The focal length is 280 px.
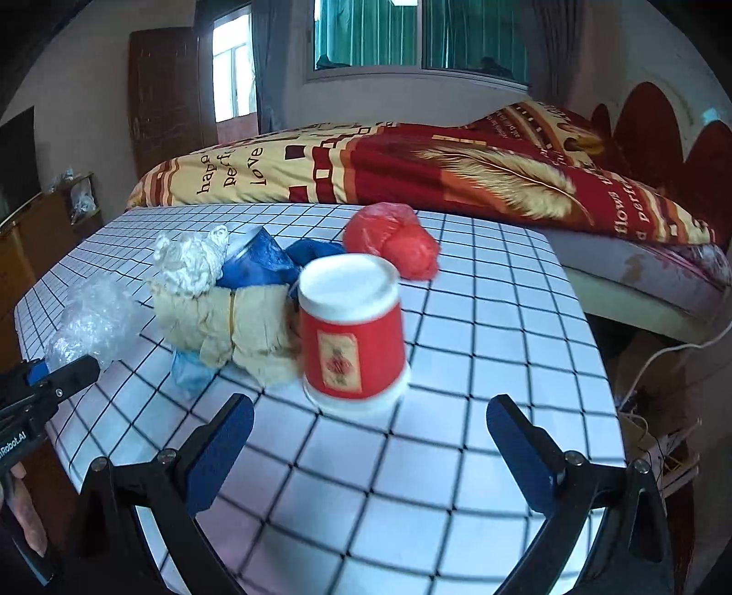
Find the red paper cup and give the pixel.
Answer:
[352,330]

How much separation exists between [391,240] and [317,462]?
0.199 metres

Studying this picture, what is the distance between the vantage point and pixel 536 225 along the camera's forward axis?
1.326 feet

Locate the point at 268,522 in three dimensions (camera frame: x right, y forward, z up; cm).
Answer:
(-5.3, 11.2, -10.9)

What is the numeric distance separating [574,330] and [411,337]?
16.1 centimetres

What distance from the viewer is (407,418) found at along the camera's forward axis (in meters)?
0.163

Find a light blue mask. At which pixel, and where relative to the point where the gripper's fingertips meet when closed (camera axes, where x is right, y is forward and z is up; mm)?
(190, 371), offset (-128, 38, -3)

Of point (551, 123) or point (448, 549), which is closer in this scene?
point (448, 549)

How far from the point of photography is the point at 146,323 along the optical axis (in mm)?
237

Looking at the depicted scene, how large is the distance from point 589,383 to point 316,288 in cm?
21.3

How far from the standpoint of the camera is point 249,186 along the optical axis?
1.719 feet

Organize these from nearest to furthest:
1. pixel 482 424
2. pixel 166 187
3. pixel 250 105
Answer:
pixel 482 424 → pixel 166 187 → pixel 250 105

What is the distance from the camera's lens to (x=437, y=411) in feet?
0.543

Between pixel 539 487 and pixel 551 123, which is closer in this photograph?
pixel 539 487

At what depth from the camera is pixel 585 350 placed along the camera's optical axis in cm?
19.4

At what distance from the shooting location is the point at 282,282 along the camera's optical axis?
207 mm

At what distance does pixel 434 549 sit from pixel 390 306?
127 millimetres

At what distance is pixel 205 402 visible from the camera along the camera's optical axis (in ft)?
0.562

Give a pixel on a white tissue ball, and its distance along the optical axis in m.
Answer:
(192, 261), 0.149 m

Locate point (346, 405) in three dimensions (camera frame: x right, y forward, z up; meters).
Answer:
(-0.014, 0.160, -0.053)
